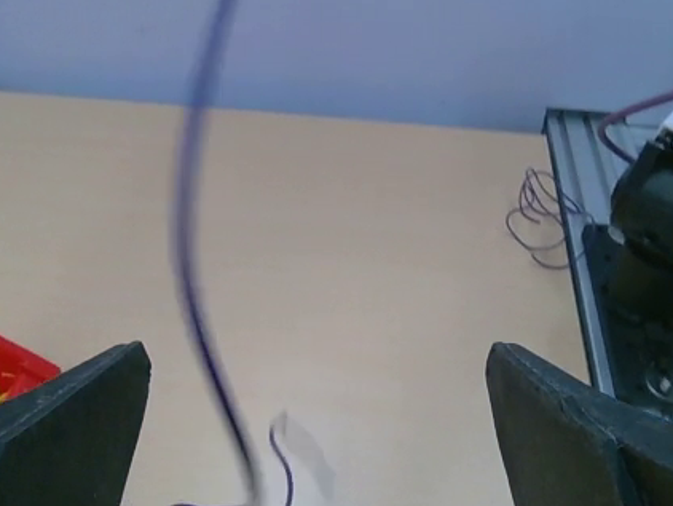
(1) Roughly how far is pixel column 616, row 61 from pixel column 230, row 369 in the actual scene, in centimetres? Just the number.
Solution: 54.0
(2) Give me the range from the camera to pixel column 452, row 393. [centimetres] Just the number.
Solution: 44.2
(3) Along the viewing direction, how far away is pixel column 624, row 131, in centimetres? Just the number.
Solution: 72.2
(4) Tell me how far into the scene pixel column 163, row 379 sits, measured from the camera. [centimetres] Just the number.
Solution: 45.0
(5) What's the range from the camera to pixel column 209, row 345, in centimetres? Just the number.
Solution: 47.5
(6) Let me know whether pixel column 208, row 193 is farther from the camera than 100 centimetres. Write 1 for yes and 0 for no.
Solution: 0
